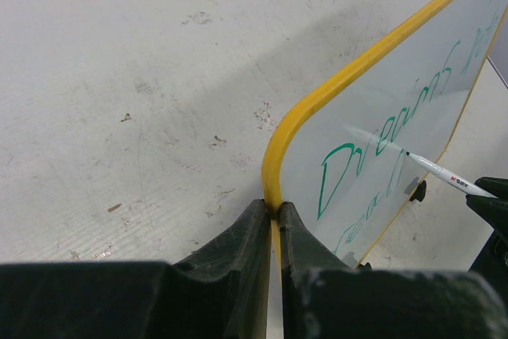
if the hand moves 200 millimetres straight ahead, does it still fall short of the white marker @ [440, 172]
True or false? False
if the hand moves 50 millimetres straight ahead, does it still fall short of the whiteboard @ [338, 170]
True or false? False
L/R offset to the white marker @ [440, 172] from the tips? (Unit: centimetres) right 14
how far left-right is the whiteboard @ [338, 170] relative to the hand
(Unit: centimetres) right 3
